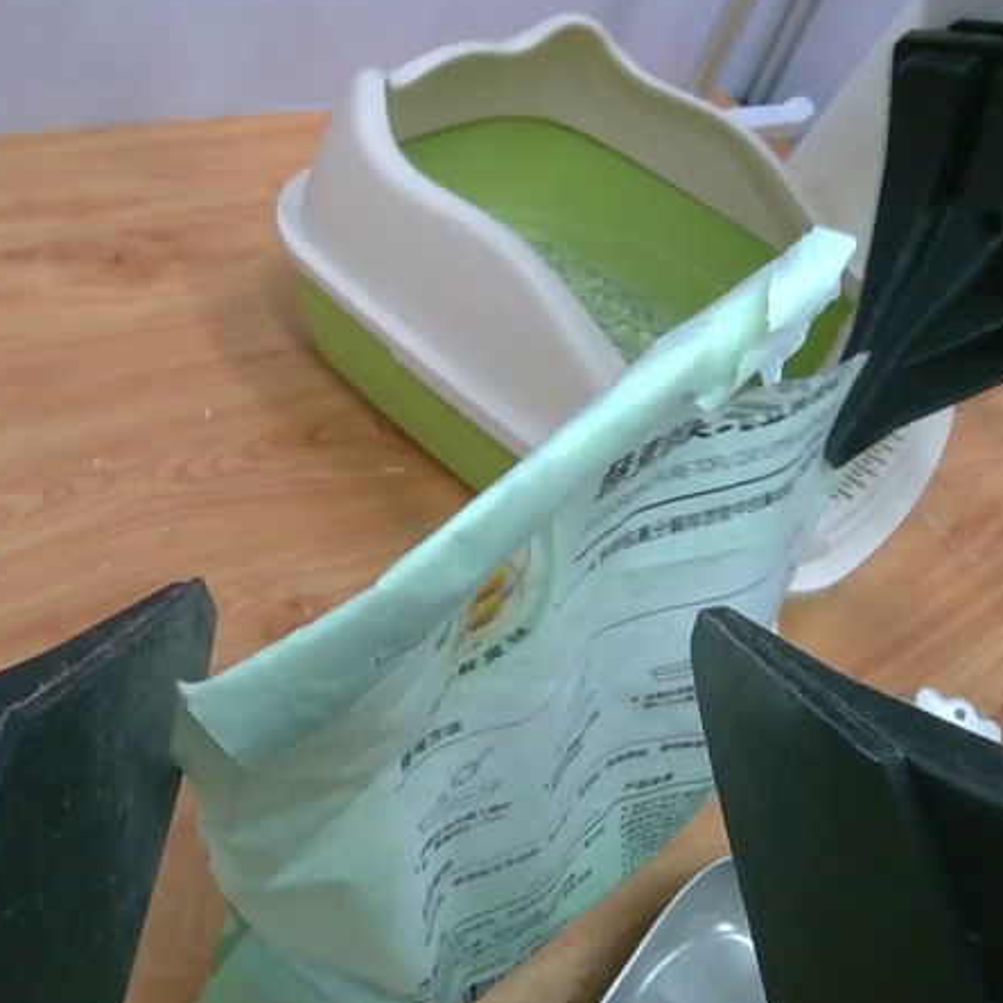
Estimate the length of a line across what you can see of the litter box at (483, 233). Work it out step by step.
Physical size: about 27.2 cm
Edge pixels: (324, 353), (677, 90)
Size in the image = sqrt((677 - 324)^2 + (353 - 90)^2) = 440 px
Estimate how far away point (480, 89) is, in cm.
53.6
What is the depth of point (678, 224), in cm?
60.0
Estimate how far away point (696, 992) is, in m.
0.340
